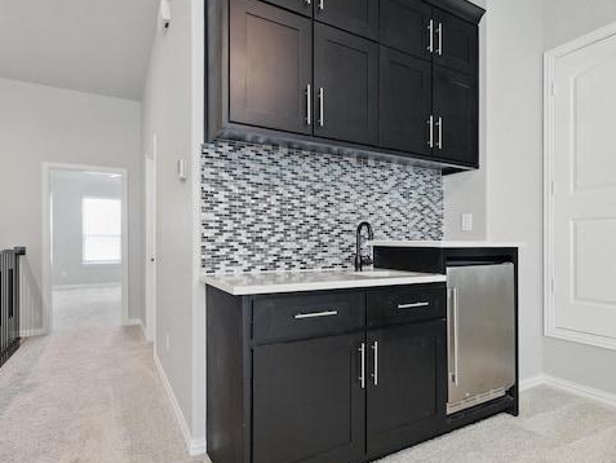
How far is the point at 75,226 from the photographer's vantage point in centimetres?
907

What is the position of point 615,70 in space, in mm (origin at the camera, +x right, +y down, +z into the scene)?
(1989, -1038, 2436)

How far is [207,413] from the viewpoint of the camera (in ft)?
6.57

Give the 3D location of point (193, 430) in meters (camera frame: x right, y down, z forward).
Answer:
(-0.58, 1.01, 2.00)

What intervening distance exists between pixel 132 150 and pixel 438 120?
4252 mm

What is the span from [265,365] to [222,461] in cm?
56

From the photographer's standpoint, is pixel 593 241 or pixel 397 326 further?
pixel 593 241

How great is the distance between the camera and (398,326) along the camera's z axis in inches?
73.0

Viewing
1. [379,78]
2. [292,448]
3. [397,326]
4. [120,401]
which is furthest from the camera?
[120,401]

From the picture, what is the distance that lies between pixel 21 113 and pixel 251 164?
4.12m

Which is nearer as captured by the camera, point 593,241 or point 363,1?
point 363,1

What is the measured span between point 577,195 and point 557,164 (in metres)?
0.28

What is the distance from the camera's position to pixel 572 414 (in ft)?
7.51

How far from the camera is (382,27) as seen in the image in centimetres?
222

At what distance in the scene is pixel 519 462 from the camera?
70.0 inches

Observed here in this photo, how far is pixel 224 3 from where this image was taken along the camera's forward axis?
1811mm

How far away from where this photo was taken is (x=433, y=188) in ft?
9.65

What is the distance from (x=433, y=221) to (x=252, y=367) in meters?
1.95

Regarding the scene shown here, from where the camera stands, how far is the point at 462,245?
2.13 meters

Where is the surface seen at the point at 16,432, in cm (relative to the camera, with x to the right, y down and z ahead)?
(-162, 112, 223)

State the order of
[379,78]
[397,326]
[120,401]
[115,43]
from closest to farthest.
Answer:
[397,326] < [379,78] < [120,401] < [115,43]

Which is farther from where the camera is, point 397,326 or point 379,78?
point 379,78

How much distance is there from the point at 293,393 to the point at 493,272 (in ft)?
4.68
